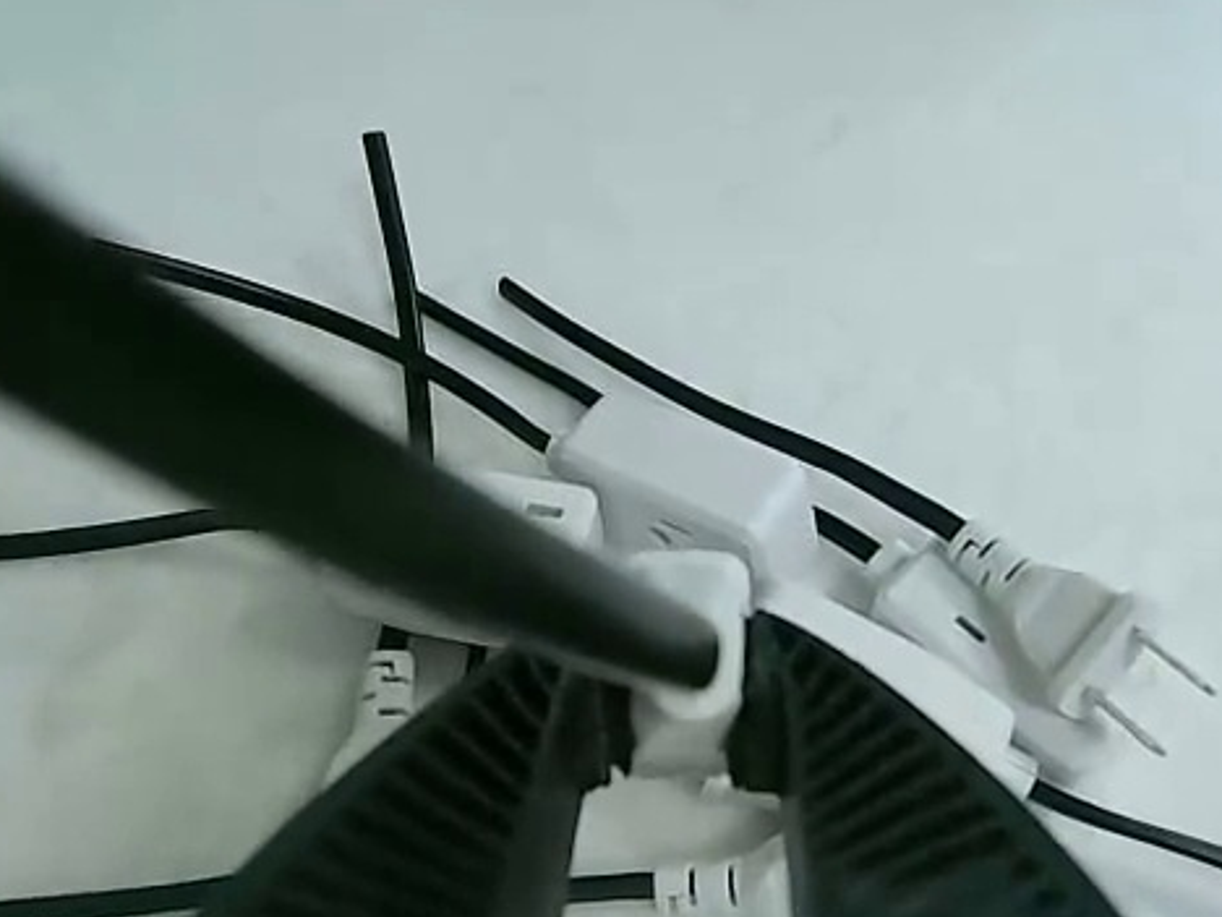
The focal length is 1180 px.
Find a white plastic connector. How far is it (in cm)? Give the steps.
Pixel: (680, 482)
Endpoints: (549, 453), (812, 519)
Apparent size = √((812 − 549)² + (519 − 453)²) = 271 px
Real size ≈ 5.4 cm
Distance from the camera = focal length × real size / apparent size = 1180 × 5.4 / 271 = 23.5 cm
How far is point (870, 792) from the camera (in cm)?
10.1
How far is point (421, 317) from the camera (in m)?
0.289
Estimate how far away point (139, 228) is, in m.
0.309
